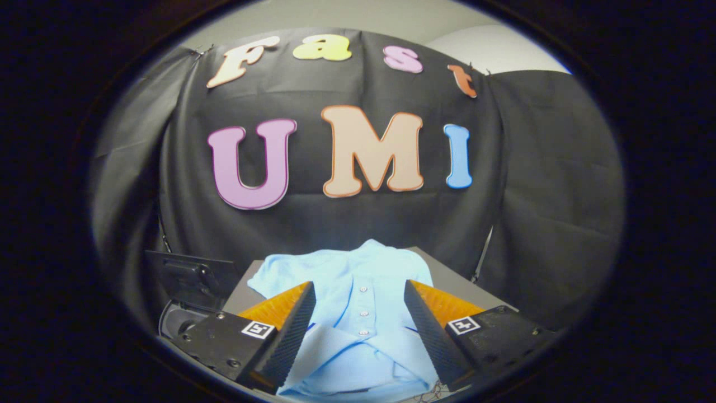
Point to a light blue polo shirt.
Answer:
(358, 280)

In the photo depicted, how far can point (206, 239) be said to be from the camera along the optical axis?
45.8 centimetres

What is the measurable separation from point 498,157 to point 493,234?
1.668 feet

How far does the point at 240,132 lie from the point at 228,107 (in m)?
0.136

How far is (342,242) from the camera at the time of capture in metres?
0.577

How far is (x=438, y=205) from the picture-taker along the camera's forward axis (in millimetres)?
629

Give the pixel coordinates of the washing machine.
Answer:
(184, 314)

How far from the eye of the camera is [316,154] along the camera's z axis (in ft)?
1.565

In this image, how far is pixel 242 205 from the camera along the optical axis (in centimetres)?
48.0

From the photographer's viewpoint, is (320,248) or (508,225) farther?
(508,225)

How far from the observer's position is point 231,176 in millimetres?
450

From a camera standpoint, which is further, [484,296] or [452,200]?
[452,200]

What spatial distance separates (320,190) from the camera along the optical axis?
511 millimetres

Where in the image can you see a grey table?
(447, 277)

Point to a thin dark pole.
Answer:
(481, 258)

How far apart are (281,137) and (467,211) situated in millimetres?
751

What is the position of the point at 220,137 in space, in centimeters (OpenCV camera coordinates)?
(-44.3, -25.5, 40.5)

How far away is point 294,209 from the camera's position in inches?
20.49

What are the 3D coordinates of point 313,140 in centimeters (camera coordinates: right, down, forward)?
(-13.5, -21.7, 46.6)

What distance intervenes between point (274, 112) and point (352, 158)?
0.951 ft

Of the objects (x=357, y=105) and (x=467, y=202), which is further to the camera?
(x=467, y=202)
